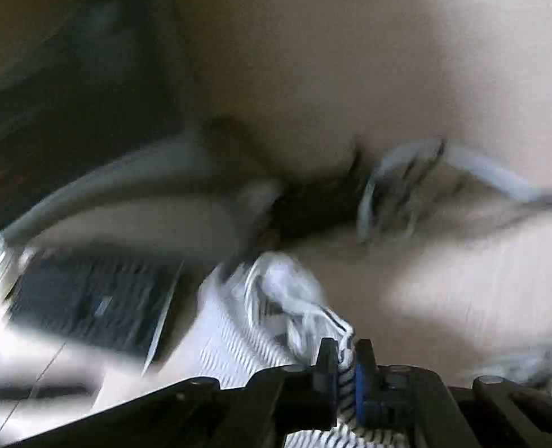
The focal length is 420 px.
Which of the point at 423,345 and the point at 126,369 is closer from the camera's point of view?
the point at 423,345

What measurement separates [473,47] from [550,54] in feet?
0.216

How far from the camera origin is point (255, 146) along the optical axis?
50.2cm

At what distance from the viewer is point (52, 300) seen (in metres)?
0.538

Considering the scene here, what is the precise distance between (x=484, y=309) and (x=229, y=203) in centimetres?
19.6

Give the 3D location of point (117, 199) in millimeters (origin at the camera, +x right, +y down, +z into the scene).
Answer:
(-130, -21, 332)

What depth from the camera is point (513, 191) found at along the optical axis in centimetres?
34.1

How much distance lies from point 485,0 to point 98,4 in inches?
11.21

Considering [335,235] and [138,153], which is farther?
[335,235]

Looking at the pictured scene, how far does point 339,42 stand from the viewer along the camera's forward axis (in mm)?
368

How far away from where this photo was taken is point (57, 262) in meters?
0.581

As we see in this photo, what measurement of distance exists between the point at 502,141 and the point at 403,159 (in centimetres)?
9.6

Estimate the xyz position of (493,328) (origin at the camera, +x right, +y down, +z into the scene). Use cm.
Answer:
(15.1, 7.3, 26.4)

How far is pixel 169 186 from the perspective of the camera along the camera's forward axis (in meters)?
0.287

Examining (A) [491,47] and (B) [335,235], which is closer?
(A) [491,47]

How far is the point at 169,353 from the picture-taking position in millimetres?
397

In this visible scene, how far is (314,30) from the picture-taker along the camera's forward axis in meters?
0.372

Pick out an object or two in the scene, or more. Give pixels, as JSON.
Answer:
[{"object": "striped garment", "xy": [344, 389]}]
